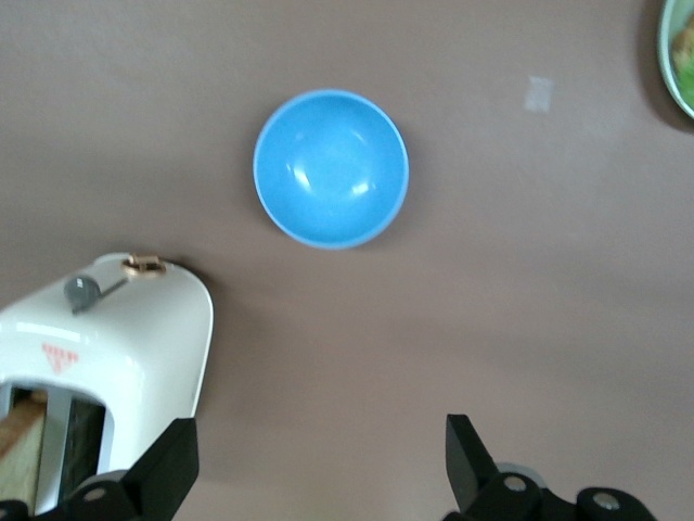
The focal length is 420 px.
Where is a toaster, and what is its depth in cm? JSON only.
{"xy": [110, 342], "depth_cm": 29.3}
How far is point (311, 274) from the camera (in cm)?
44.6
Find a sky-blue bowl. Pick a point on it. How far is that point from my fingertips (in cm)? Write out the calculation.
Where the fingertips would meet: at (324, 424), depth ≈ 16.4 cm
Sky-blue bowl: at (331, 167), depth ≈ 40.6 cm
Ahead = object depth - fingertip depth = 40.6 - 16.4 = 24.2 cm
Right of the fingertips ≈ -0.8 cm
Down from the fingertips ≈ -15.6 cm
Total distance = √(ahead² + right² + down²) = √(24.2² + (-0.8)² + (-15.6)²) = 28.8 cm
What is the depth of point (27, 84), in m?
0.39
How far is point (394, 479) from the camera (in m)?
0.52
